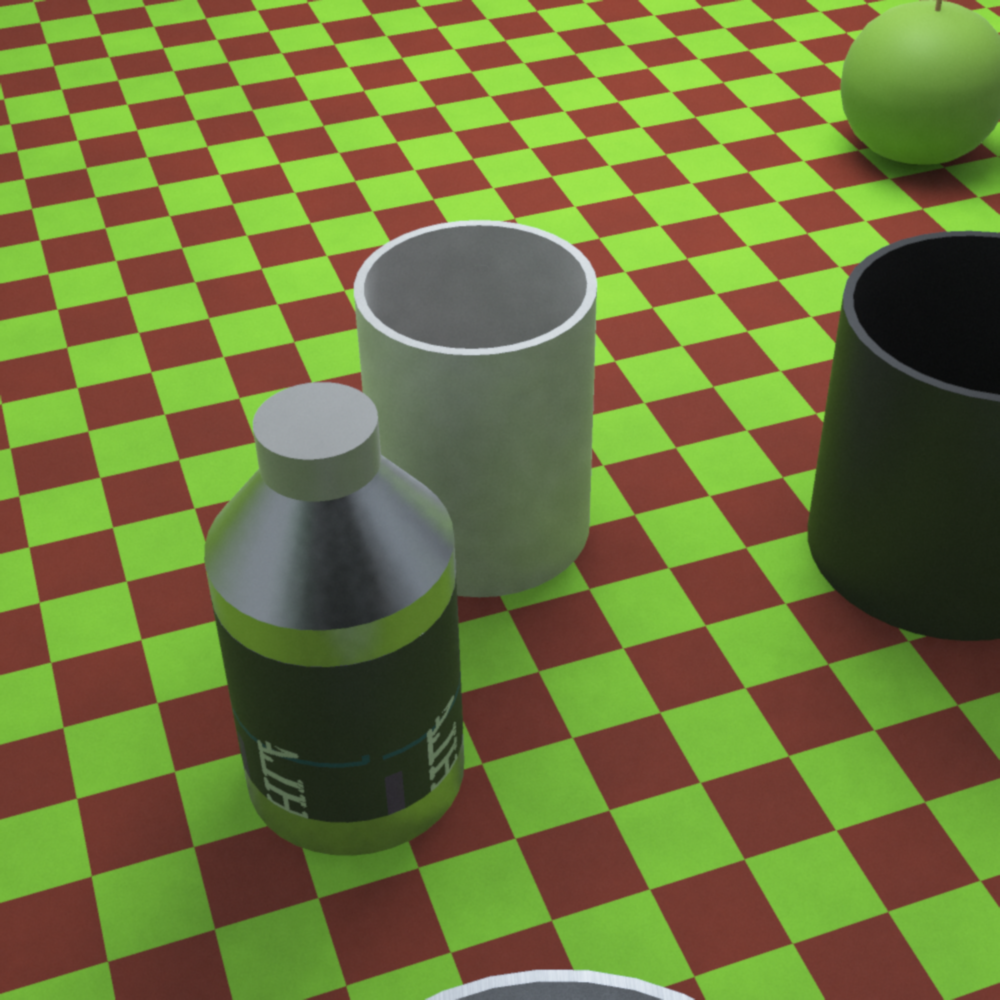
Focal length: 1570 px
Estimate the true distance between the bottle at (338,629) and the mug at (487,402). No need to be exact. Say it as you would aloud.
four inches

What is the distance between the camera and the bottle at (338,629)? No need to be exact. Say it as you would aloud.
fifteen inches

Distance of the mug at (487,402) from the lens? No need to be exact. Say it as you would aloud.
eighteen inches

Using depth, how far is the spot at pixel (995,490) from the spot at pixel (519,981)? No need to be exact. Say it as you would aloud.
eight inches

